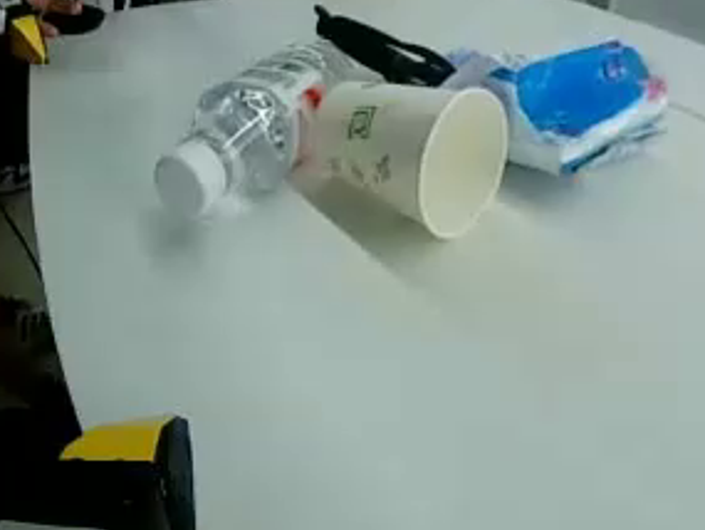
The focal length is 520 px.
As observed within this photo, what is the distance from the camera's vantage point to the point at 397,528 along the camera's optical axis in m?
0.140

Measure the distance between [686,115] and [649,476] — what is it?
441 mm

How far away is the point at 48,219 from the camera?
0.257 meters

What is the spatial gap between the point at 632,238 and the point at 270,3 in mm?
665

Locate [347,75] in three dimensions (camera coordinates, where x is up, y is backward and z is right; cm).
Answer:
(12.0, -32.3, -0.6)

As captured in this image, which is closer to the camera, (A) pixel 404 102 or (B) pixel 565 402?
(B) pixel 565 402

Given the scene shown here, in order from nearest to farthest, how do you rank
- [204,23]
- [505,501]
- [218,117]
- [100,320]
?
[505,501]
[100,320]
[218,117]
[204,23]

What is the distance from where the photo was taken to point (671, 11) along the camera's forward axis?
1.199 metres

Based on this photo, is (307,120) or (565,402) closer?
(565,402)

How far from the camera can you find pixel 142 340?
19.6 centimetres

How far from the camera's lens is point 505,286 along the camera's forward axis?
0.228 meters

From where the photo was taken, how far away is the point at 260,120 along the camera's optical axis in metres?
0.263

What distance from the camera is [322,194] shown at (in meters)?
0.289

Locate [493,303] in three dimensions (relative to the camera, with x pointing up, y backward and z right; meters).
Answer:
(-0.017, -0.219, 0.060)

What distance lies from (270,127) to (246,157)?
22 millimetres

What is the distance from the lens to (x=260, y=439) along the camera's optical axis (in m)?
0.165

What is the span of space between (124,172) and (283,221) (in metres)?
0.116

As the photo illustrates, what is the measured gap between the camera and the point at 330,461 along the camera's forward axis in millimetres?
159

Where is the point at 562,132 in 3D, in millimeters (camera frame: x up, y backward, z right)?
(75, -274, 119)

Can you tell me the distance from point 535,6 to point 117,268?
0.975m

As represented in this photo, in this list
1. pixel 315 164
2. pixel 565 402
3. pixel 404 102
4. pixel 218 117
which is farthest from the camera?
pixel 315 164

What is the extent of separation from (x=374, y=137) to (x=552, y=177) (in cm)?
13.8

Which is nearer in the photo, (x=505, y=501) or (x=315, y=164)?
(x=505, y=501)
